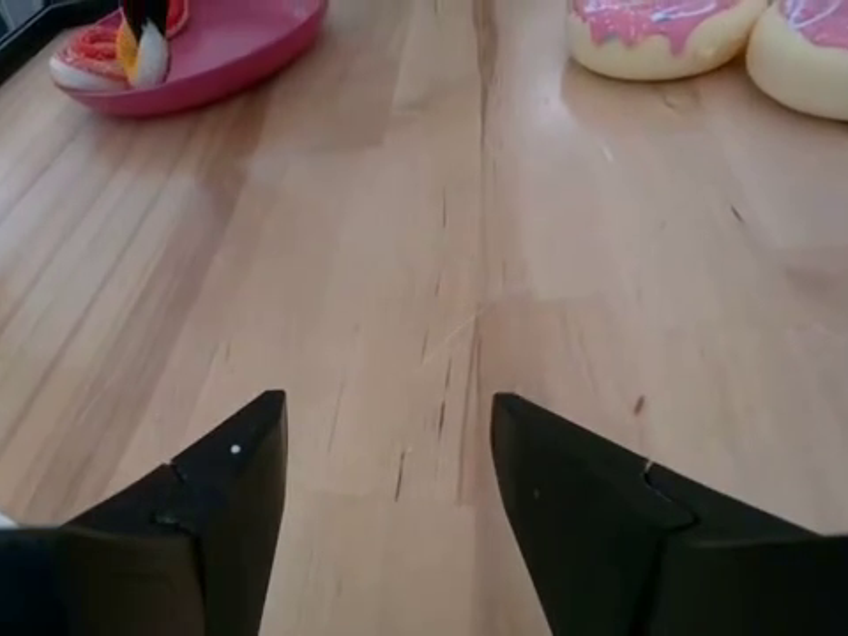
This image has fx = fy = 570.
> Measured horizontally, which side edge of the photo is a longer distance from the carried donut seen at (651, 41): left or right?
Left.
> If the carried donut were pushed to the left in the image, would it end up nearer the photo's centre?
Yes.
